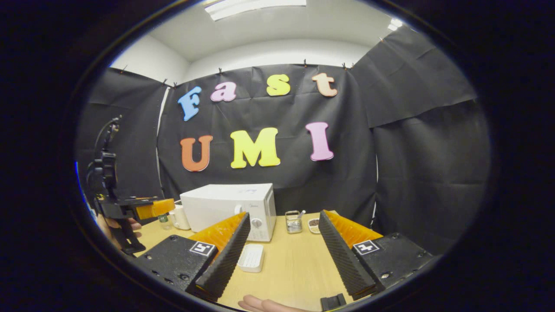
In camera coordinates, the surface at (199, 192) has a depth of 60.0 centimeters.
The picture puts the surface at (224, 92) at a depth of 100.2 centimeters.
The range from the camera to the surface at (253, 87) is 99.7 centimeters.
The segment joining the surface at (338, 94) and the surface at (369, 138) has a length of 47.0 centimeters.
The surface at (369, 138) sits 90.2 centimeters from the camera.
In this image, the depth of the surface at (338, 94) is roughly 94.3 centimeters.
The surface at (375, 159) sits 88.0 centimeters from the camera.
